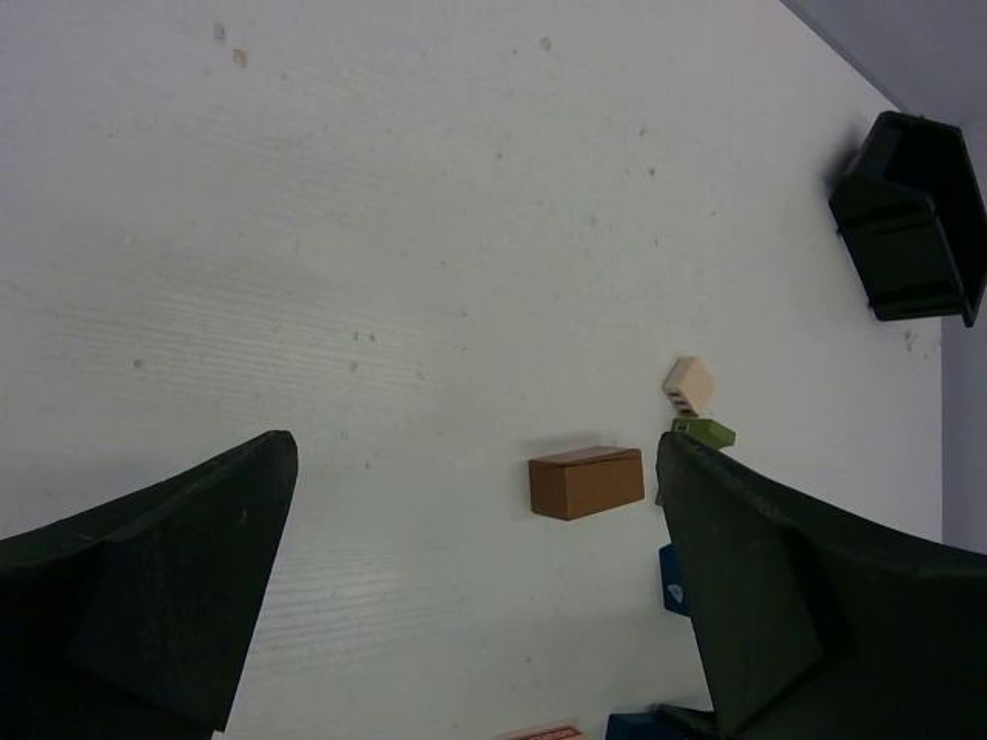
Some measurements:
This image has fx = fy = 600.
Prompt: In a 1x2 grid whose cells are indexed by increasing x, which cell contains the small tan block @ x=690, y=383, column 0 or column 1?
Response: column 1

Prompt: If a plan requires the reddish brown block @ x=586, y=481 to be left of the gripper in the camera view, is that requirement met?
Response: no

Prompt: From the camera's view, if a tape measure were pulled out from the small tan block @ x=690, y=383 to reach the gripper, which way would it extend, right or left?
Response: left

